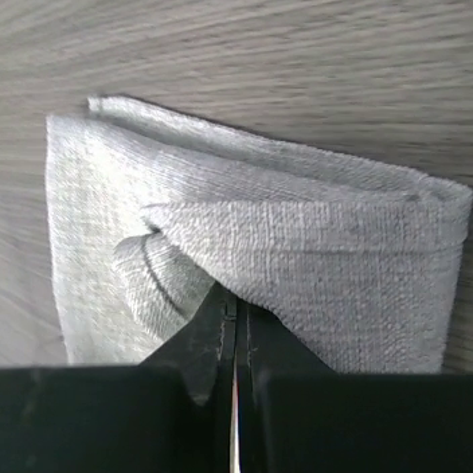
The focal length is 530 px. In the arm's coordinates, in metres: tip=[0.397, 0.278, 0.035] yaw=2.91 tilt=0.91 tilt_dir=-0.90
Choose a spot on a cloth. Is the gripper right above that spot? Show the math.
Cloth: at (347, 260)
Spot straight below the gripper: (280, 278)
Gap right in the image ≈ 0.037 m
Gap up in the image ≈ 0.024 m
Image right, in the arm's axes = (cos(yaw), sin(yaw)) = (cos(2.91), sin(2.91)) = (-0.973, 0.230)
Image up, in the arm's axes = (-sin(yaw), cos(yaw)) = (-0.230, -0.973)
Move = gap right × image right + gap up × image up = 0.037 × (-0.973, 0.230) + 0.024 × (-0.230, -0.973) = (-0.042, -0.015) m
Target = tip + move = (0.397, 0.278) + (-0.042, -0.015) = (0.355, 0.263) m
Distance to move = √((-0.042)² + (-0.015)²) = 0.045 m
Lined up (within 0.02 m)? 0.045 ≥ 0.02, so no
